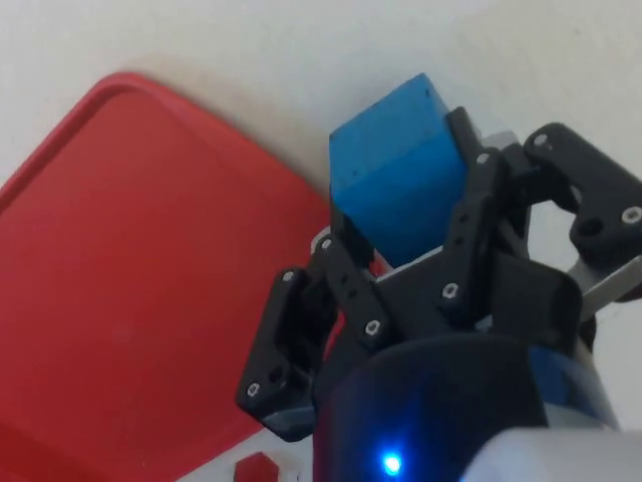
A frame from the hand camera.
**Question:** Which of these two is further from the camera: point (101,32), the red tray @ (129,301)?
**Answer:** the red tray @ (129,301)

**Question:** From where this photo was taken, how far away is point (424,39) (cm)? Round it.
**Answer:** 32 cm

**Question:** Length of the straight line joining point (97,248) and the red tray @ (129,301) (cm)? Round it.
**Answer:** 5 cm

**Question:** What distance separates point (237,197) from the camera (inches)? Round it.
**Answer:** 15 in

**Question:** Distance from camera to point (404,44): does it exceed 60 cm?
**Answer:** no

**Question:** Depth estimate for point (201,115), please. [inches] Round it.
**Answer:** 13 in

